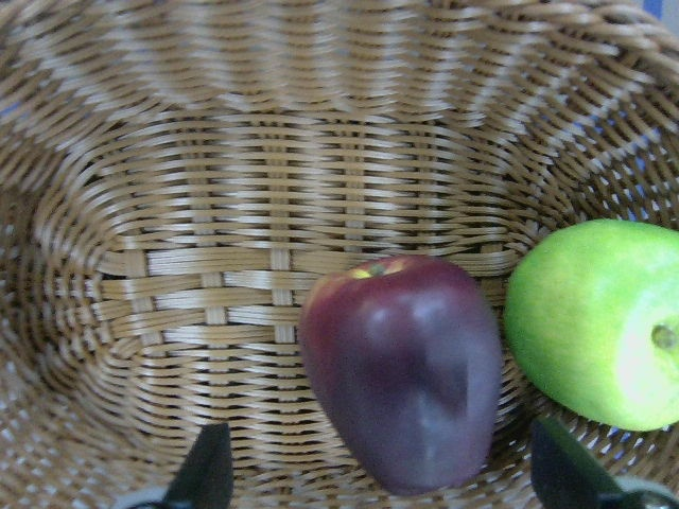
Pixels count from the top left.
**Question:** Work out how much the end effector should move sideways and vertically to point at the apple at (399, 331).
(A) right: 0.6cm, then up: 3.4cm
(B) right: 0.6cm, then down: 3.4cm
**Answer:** (A) right: 0.6cm, then up: 3.4cm

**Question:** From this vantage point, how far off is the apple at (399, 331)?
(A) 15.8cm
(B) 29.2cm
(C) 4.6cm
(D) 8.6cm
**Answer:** (A) 15.8cm

